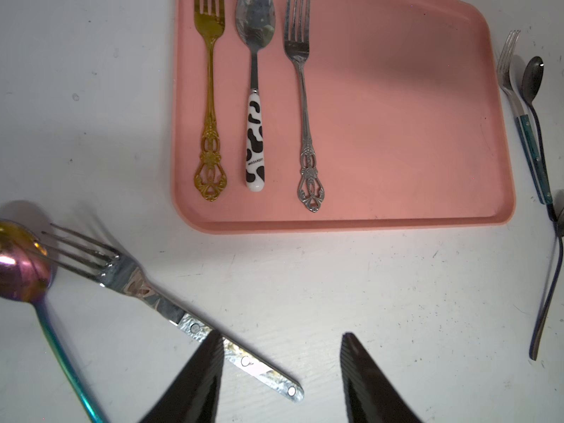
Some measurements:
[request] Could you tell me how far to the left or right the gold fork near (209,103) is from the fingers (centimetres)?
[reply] Best guess: 6.4 centimetres left.
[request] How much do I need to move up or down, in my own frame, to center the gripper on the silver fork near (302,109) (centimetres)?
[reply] Target offset 6.3 centimetres up.
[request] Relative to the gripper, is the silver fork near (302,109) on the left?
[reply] no
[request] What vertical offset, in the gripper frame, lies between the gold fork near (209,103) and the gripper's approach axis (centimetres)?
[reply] That's 7.0 centimetres up, gripper frame.
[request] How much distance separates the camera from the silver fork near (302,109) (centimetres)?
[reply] Roughly 23.0 centimetres.
